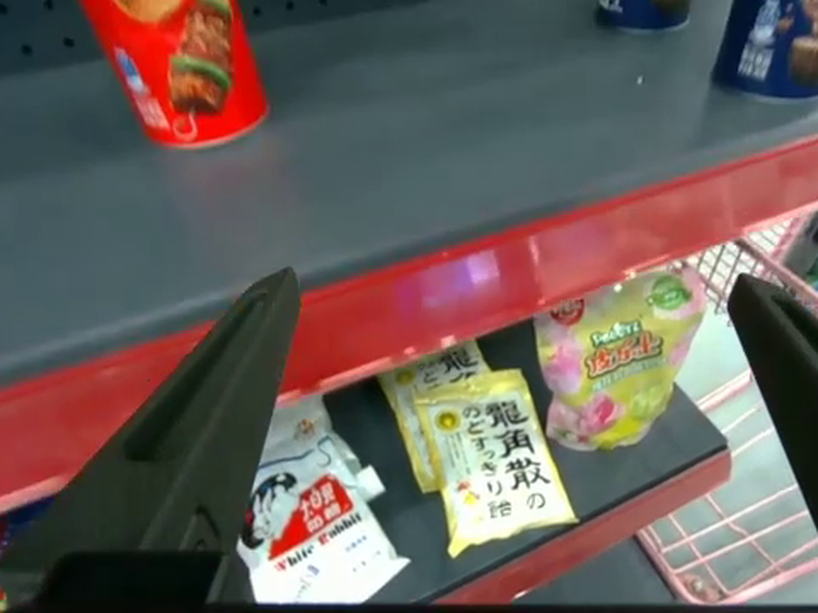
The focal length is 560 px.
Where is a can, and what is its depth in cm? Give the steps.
Location: (176, 43)
Edges: (121, 80), (247, 43)
Size in pixels = √((247 - 121)² + (80 - 43)²) = 131 px
True size ≈ 6.3 cm
Distance from the camera = focal length × true size / size in pixels = 560 × 6.3 / 131 = 26.9 cm
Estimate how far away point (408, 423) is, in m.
0.634
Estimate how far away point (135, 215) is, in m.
0.250
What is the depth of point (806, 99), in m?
0.299
